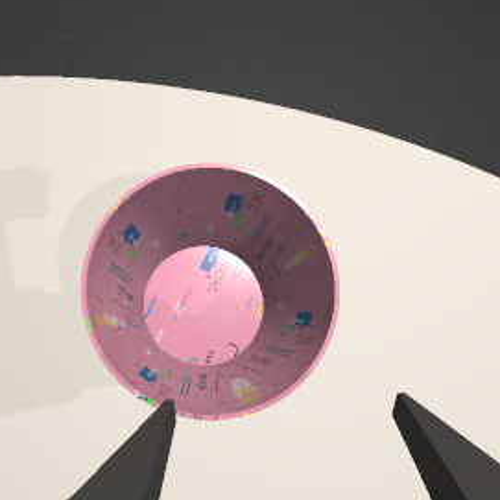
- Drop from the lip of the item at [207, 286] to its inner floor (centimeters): 8.5
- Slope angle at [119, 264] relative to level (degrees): 81
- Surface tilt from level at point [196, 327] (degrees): 0
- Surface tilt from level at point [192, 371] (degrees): 77
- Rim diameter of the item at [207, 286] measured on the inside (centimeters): 10.5
